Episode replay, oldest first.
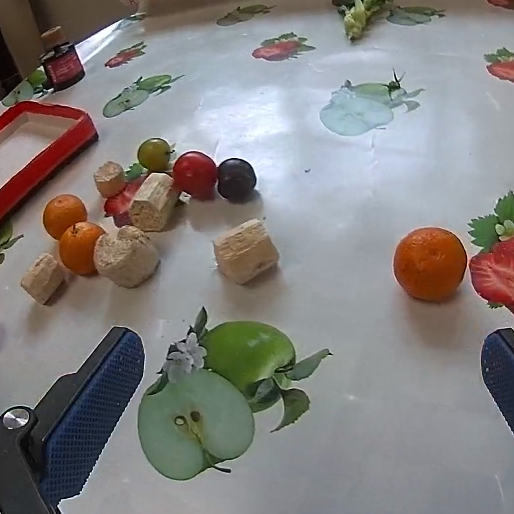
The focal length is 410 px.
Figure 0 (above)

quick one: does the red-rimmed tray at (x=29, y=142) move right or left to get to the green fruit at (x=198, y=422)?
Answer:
right
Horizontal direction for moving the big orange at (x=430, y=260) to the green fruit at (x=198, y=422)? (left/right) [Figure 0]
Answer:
left
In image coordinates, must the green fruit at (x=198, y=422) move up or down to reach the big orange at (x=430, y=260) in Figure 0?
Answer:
up
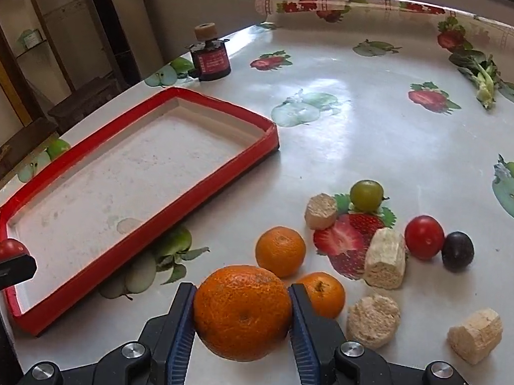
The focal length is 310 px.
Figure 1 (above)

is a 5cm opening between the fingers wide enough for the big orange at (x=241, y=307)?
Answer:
yes
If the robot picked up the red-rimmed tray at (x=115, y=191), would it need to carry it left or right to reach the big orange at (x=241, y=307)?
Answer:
right
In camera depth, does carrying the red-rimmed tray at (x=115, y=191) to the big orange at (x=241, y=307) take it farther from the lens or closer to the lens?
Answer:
closer
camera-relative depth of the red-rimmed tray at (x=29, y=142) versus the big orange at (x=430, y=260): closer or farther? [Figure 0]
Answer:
farther
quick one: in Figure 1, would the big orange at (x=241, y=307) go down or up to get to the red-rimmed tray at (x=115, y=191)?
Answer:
up
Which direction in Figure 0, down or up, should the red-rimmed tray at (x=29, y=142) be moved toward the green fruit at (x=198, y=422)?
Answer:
down
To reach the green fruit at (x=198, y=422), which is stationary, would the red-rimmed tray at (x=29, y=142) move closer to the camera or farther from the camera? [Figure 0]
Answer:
closer
